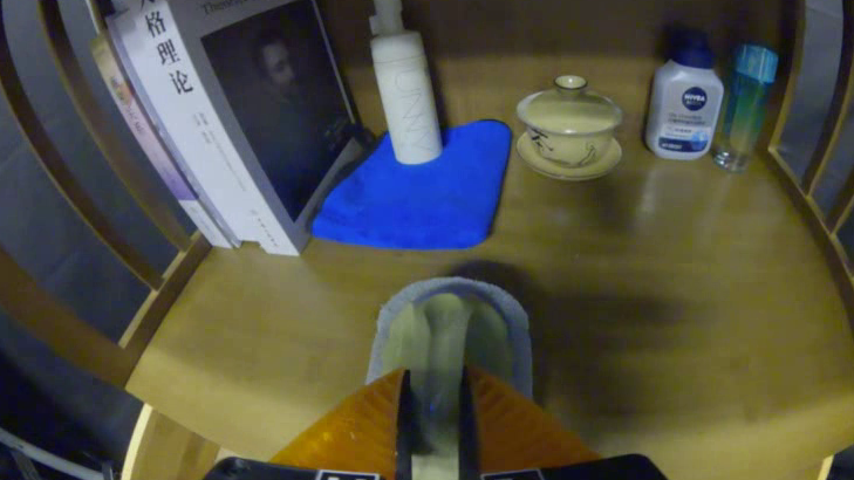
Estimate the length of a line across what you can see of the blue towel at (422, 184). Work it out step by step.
Physical size ~ 12.2 cm
Endpoints: (339, 184), (500, 184)
Size in pixels = 500 - 339 = 161 px
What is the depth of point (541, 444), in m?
0.08
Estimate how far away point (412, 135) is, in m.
0.29
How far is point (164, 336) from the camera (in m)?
0.21
